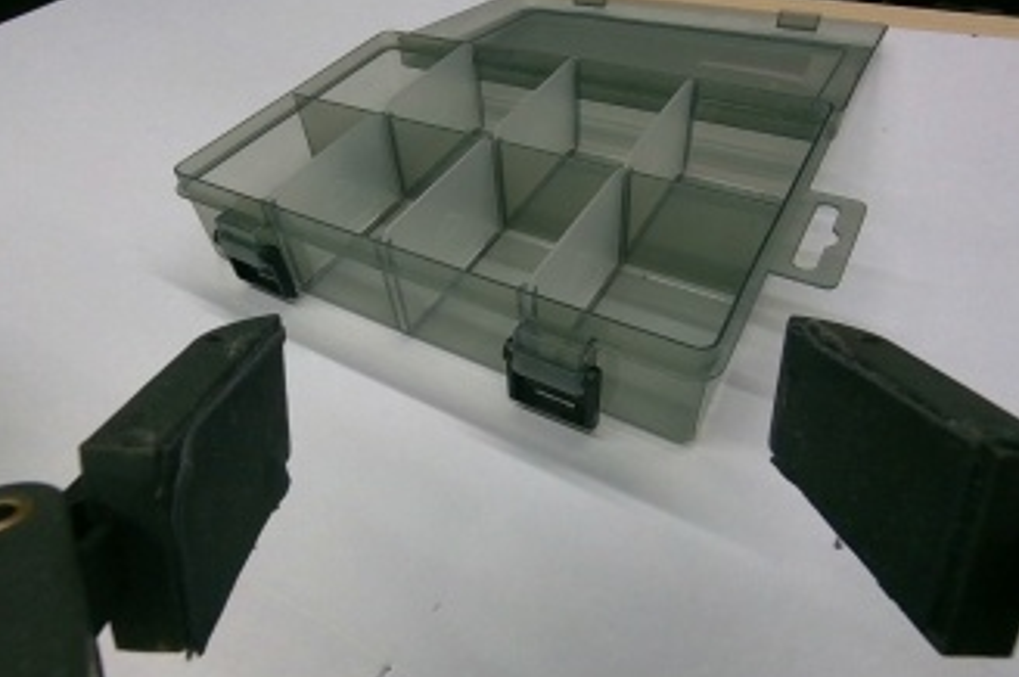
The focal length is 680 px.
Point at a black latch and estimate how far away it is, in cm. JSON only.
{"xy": [551, 368], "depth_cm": 17.7}
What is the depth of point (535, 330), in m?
0.18
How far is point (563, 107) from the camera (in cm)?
27.3
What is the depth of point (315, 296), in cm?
24.4
